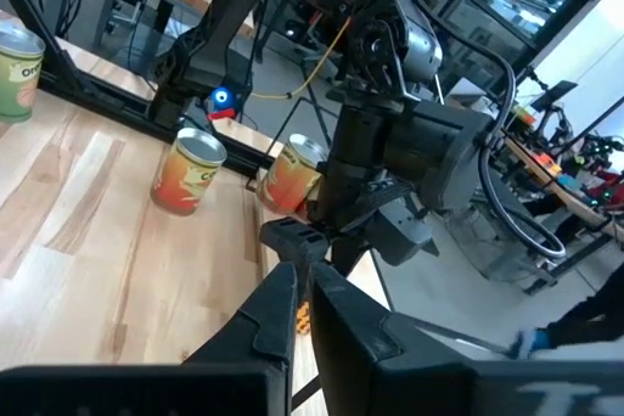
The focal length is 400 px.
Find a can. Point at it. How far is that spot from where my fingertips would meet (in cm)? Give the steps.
Where the fingertips would meet: at (310, 284), depth: about 10.9 cm
Can: at (9, 49), depth: about 44.6 cm
Ahead = object depth - fingertip depth = 44.6 - 10.9 = 33.7 cm
Right of the fingertips: about -30.9 cm
Down from the fingertips: about -20.9 cm
Straight-line distance = sqrt(ahead^2 + right^2 + down^2) = sqrt(33.7^2 + (-30.9)^2 + (-20.9)^2) = 50.3 cm
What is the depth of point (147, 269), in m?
0.45
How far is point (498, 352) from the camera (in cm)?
236.6
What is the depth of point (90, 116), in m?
0.60
